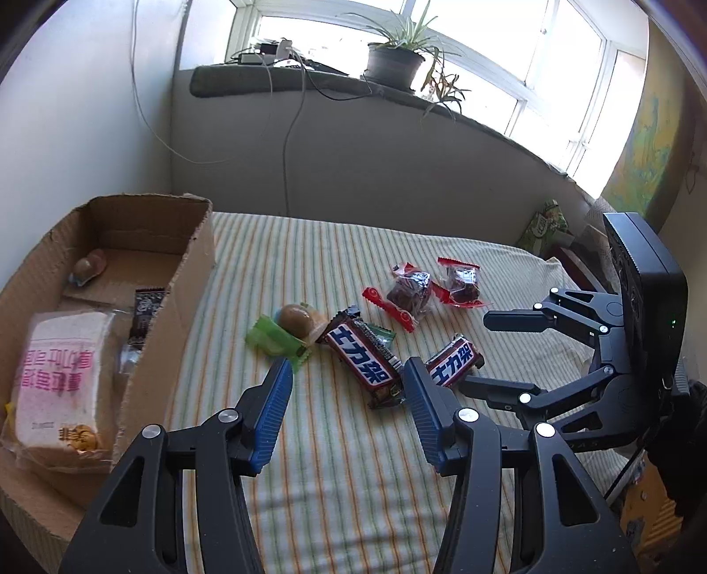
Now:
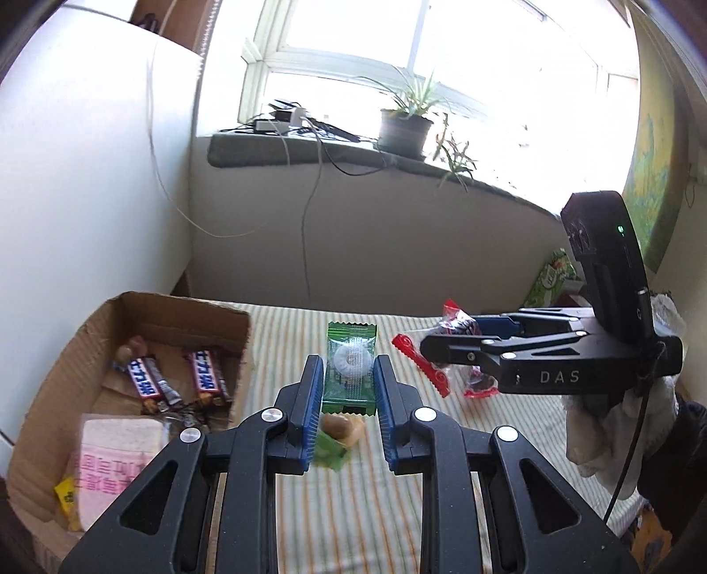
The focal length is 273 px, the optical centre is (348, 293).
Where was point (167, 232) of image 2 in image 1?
[146, 160]
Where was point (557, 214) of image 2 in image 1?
[551, 166]
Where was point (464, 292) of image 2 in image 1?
[450, 230]
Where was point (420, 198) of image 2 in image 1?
[407, 128]
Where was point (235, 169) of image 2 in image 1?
[217, 98]
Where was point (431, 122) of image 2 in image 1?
[422, 59]
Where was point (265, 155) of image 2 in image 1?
[248, 83]
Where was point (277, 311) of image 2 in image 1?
[246, 217]
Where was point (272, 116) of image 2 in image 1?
[258, 50]
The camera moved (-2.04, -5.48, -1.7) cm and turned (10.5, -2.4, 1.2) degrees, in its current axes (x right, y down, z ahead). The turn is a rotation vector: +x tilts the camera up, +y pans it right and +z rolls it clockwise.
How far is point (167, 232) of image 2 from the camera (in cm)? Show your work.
In image 1: (146, 160)
Lens distortion: too large to triangulate
Estimated depth ≈ 44.9 cm
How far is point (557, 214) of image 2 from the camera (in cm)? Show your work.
In image 1: (551, 166)
Lens distortion: too large to triangulate
Estimated depth ≈ 71.9 cm
